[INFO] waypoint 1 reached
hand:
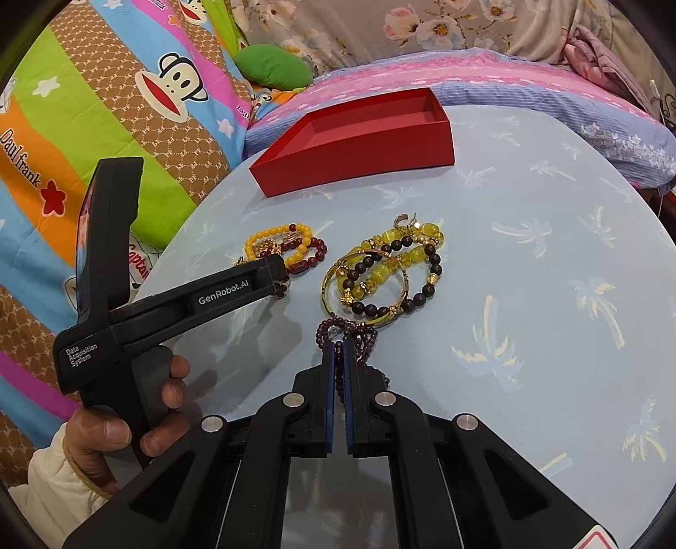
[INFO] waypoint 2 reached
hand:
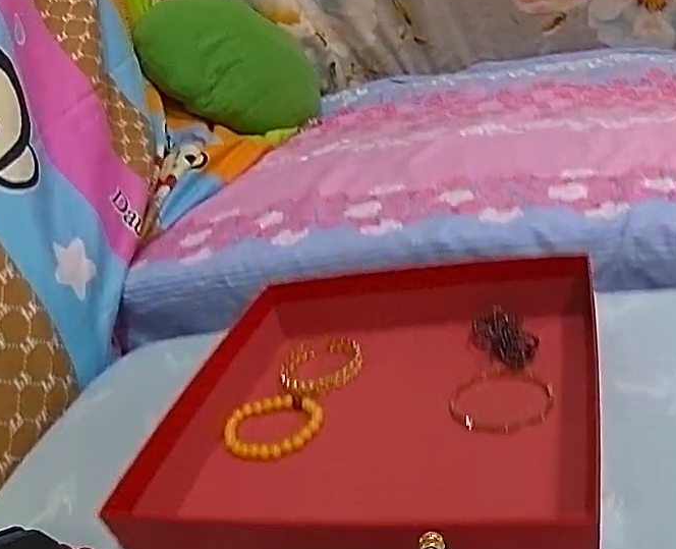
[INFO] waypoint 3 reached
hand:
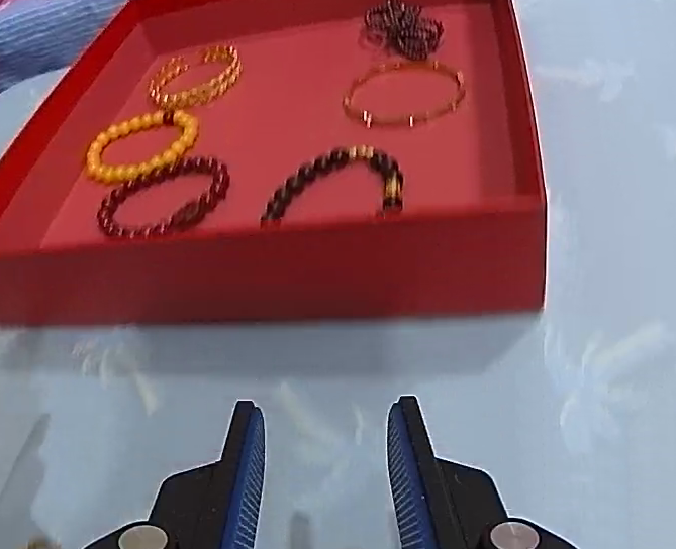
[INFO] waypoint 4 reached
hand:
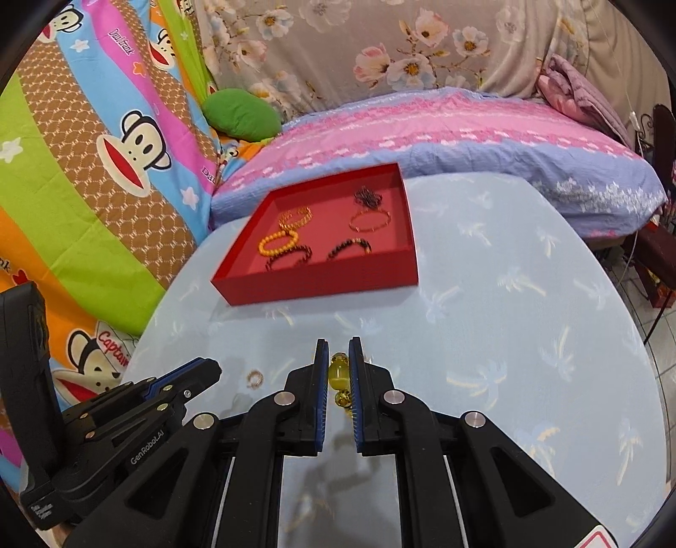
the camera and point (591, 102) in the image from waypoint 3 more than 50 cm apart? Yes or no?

No.

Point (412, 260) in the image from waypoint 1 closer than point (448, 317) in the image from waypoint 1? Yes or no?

No.

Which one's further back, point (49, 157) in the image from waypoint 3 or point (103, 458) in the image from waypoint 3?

Point (49, 157) in the image from waypoint 3, it's more distant.

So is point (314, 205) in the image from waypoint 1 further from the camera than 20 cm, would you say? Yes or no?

Yes.

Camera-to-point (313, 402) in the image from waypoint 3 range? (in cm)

20.2 cm.

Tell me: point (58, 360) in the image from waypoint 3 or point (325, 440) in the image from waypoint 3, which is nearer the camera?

Point (325, 440) in the image from waypoint 3 is in front.

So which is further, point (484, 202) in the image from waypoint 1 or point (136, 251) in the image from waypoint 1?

Point (136, 251) in the image from waypoint 1, by depth.

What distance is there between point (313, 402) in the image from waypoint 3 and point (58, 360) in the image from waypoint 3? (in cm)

11.6 cm

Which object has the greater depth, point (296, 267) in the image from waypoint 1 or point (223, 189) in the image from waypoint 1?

Point (223, 189) in the image from waypoint 1 is deeper.

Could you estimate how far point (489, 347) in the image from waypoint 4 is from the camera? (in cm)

The camera is 19.1 cm from point (489, 347) in the image from waypoint 4.

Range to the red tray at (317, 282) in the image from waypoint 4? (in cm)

The red tray at (317, 282) in the image from waypoint 4 sits about 27.4 cm away.

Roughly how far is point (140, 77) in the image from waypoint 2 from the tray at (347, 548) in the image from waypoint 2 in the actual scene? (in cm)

Just about 81.5 cm.

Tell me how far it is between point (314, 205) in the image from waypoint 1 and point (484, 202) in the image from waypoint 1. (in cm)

~17.0 cm

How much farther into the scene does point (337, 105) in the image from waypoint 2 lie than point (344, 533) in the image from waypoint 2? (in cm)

Something like 94.5 cm.

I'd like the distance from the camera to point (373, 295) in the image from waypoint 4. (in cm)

Around 27.2 cm.

